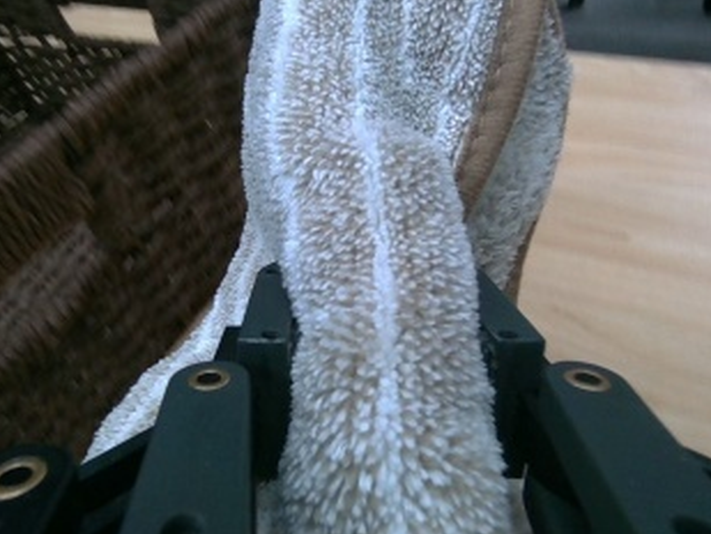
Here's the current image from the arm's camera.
What is the depth value of the spot at pixel (693, 217)? Answer in a sentence.
Measured from the camera, the spot at pixel (693, 217) is 26.2 cm away.

Would the spot at pixel (698, 28) be farther from the viewpoint than the towel at pixel (390, 337)? Reply YES or NO.
YES

The spot at pixel (698, 28) to the towel at pixel (390, 337), how far? Answer in a sentence.
The Euclidean distance from the spot at pixel (698, 28) to the towel at pixel (390, 337) measures 190.8 cm.

In terms of distance to the camera, which is greater: the spot at pixel (176, 58) or the spot at pixel (583, 70)? Answer in a sentence.
Of the spot at pixel (176, 58) and the spot at pixel (583, 70), the one sitting further away is the spot at pixel (583, 70).

